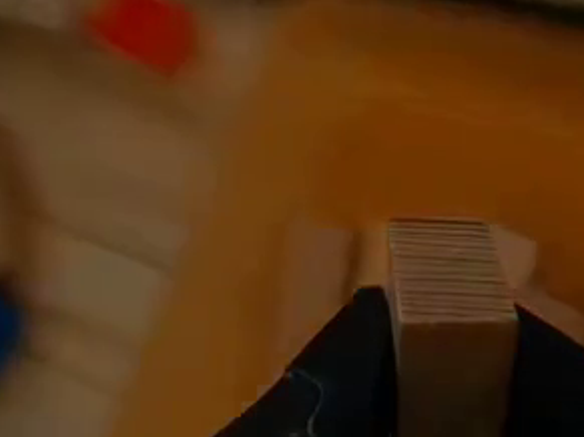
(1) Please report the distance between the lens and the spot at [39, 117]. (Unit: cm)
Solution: 32.7 cm.
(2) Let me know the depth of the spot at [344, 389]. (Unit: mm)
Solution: 71 mm.
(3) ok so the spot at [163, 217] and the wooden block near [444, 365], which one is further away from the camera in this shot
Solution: The spot at [163, 217].
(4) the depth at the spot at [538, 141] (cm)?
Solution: 23.5 cm.
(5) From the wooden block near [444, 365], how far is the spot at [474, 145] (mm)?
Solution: 182 mm.
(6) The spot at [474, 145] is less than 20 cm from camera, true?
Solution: No.
